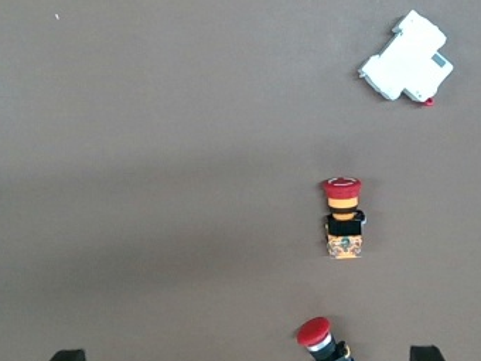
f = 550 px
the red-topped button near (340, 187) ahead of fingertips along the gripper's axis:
37.1 cm
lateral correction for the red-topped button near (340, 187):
Right
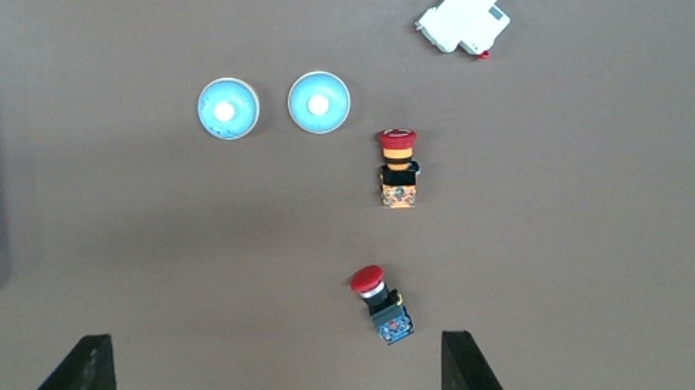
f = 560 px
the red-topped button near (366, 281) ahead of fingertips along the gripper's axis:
40.4 cm
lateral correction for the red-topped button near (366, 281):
Right
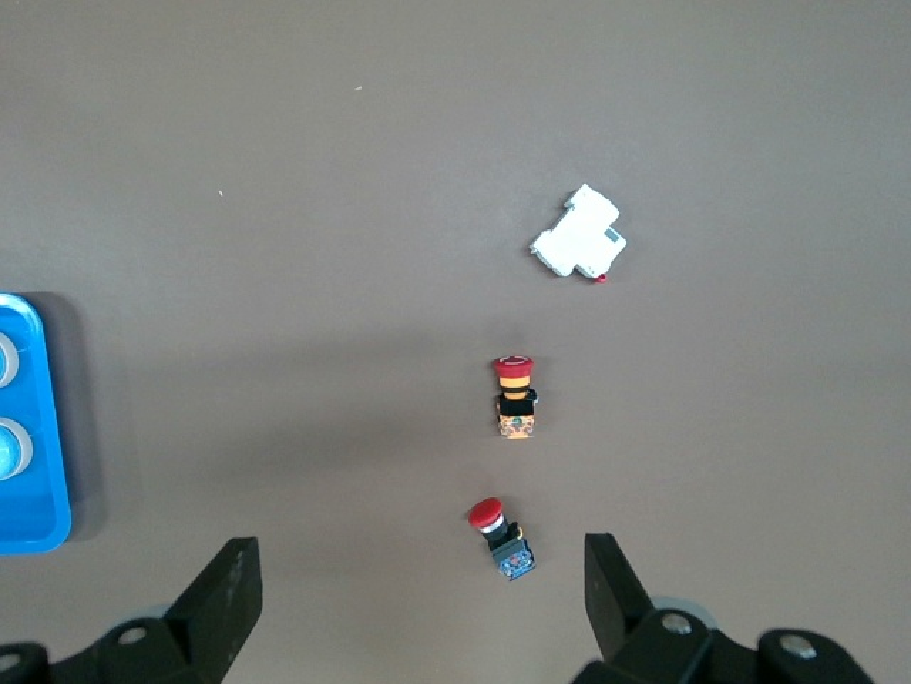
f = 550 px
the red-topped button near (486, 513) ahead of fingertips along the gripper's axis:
37.3 cm
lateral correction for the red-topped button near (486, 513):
Right
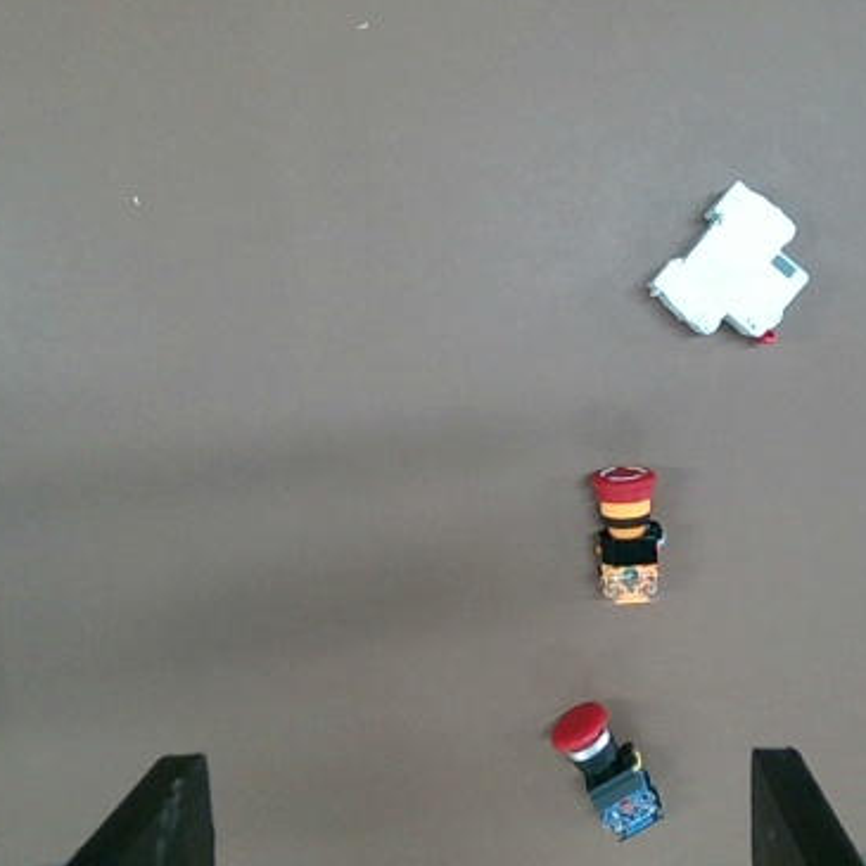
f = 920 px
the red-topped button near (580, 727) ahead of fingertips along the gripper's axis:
37.5 cm
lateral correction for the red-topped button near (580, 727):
Right
